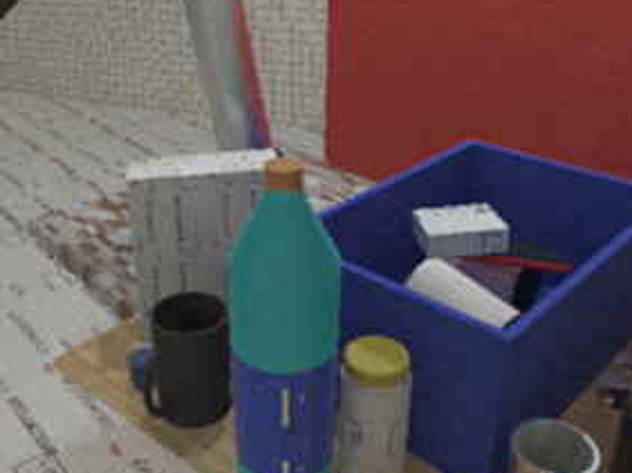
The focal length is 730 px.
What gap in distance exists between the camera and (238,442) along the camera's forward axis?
0.629 meters

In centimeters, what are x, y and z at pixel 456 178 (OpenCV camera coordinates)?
(18.2, -7.7, 97.4)

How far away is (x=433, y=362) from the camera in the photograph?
2.128 feet

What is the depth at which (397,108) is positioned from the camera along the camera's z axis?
4.495 ft

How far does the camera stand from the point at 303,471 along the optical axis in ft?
2.024

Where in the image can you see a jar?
[373, 411]

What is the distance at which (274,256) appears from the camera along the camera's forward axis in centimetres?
53.0

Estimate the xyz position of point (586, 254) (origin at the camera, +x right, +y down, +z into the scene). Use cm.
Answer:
(33.0, 2.2, 93.1)

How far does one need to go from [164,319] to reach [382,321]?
0.736ft

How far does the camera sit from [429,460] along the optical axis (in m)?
0.696

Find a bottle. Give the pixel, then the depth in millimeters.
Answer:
[283,348], 554 millimeters

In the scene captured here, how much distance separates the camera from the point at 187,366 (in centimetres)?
69.2

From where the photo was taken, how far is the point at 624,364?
0.848 metres
